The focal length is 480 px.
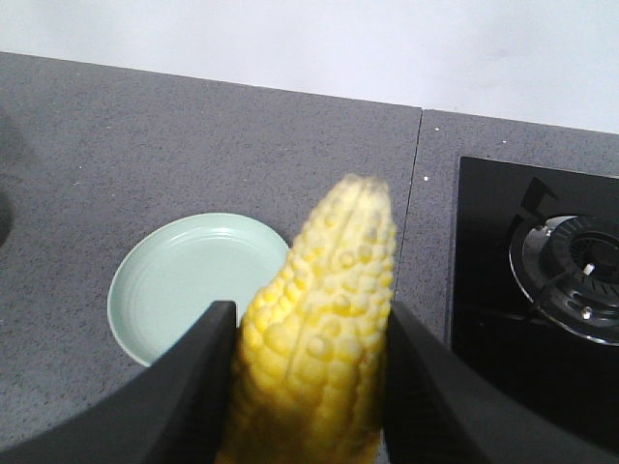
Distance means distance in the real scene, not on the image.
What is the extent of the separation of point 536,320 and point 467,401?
48.2 centimetres

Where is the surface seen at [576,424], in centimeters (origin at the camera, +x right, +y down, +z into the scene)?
(23.9, 18.9, 43.4)

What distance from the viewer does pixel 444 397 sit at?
0.077 m

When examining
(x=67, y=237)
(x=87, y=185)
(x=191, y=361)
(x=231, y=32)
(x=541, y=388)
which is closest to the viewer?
(x=191, y=361)

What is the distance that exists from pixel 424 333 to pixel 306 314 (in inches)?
0.98

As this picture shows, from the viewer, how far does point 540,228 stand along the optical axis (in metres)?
0.575

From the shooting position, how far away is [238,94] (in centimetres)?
78.6

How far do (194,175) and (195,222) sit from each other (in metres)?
0.111

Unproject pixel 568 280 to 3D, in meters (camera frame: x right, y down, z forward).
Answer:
(0.268, 0.069, 0.503)

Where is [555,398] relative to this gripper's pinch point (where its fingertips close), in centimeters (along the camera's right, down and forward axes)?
(22.8, 14.1, 32.9)

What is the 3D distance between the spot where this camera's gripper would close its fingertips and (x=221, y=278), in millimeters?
431

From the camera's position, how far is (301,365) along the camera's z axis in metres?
0.097

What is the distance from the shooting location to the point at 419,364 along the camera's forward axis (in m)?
0.088

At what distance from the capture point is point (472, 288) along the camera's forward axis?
53.0cm

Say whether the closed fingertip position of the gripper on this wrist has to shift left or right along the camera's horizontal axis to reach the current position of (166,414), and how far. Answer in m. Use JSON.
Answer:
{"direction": "left", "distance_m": 0.021}

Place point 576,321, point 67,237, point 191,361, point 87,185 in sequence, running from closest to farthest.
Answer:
point 191,361, point 576,321, point 67,237, point 87,185

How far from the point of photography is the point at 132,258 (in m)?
0.539

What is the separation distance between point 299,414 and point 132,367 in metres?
0.434

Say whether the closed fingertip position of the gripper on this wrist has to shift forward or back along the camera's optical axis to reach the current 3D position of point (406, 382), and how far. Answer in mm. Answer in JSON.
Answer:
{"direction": "back", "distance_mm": 27}

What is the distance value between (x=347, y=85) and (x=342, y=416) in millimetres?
709

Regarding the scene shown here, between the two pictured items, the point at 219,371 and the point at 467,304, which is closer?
the point at 219,371

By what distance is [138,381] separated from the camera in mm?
80

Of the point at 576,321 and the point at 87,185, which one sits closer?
the point at 576,321

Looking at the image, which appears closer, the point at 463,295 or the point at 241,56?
the point at 463,295

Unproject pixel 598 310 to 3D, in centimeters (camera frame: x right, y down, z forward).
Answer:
(29.4, 9.8, 49.3)

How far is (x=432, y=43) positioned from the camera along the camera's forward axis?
678 mm

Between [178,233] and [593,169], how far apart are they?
0.555m
